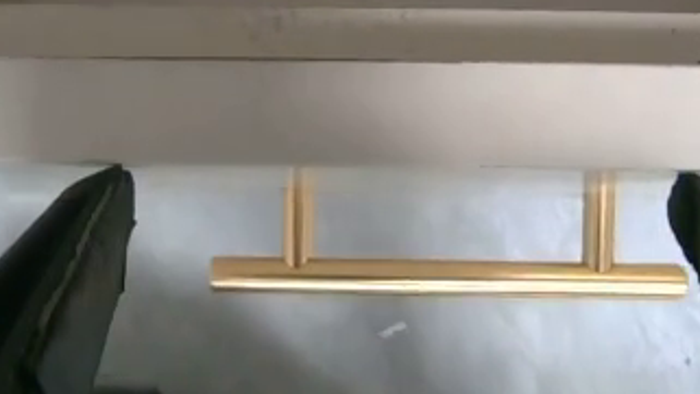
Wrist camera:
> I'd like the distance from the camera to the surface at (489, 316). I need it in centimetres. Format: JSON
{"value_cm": 68.7}
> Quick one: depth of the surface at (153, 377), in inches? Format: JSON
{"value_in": 27.1}
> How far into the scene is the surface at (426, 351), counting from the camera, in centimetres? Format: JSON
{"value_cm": 68.7}
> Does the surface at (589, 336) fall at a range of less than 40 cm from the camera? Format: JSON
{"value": false}
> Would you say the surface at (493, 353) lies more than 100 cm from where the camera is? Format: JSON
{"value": false}
